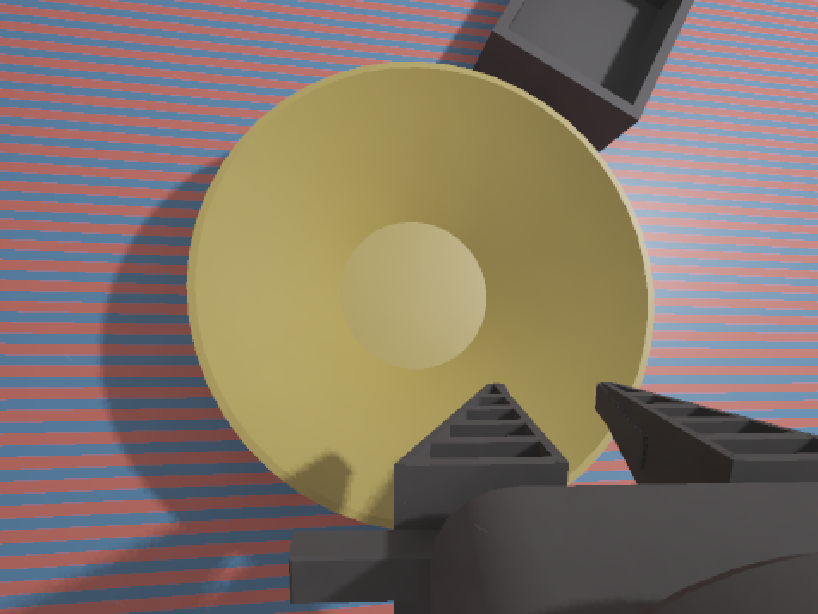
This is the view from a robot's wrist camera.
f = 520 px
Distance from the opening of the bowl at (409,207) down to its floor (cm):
4.4
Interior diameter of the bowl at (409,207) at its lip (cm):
16.3
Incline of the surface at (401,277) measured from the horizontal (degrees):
0
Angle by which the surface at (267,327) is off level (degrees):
41
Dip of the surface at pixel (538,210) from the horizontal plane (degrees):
41
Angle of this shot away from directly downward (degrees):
13
